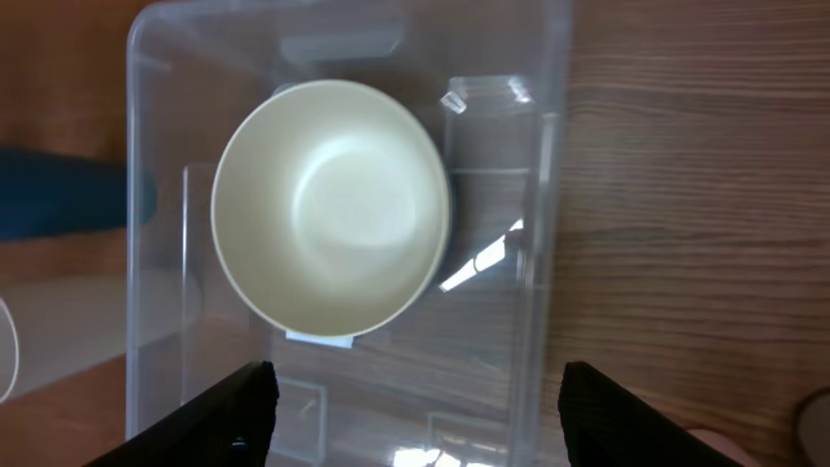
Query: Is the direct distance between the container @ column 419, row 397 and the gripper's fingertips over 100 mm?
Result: Yes
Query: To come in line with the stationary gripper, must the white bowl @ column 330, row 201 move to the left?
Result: No
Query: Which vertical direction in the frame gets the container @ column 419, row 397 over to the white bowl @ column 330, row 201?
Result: up
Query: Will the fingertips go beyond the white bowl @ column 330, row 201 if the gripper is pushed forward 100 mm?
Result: No
